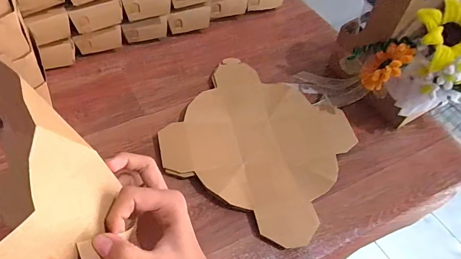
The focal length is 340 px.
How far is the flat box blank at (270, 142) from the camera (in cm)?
54.0
